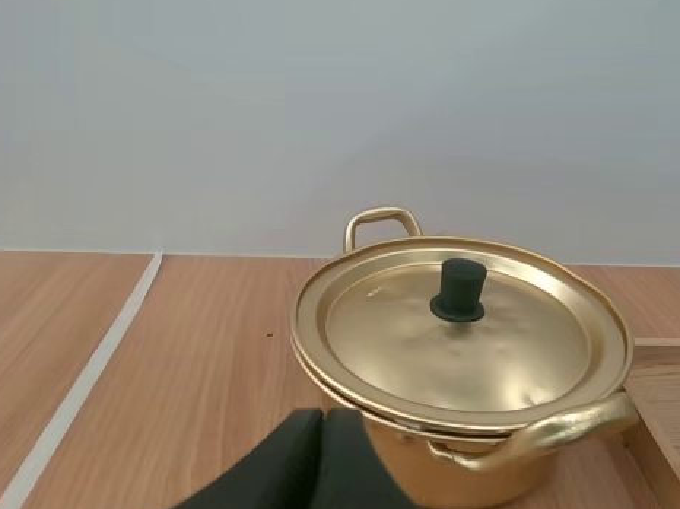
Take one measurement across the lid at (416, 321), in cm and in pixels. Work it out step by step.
Actual size ≈ 16.5 cm
Opposite edges: (305, 284), (617, 388)
Size in pixels = √((617 - 305)² + (388 - 284)²) = 329 px
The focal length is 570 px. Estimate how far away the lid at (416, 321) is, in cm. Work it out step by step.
Distance from the camera = focal length × actual size / size in pixels = 570 × 16.5 / 329 = 28.6 cm
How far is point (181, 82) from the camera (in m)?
0.41
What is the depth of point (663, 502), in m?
0.28
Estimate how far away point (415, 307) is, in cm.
28.9
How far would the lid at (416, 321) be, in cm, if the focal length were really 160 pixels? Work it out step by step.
Distance from the camera = focal length × actual size / size in pixels = 160 × 16.5 / 329 = 8.0 cm
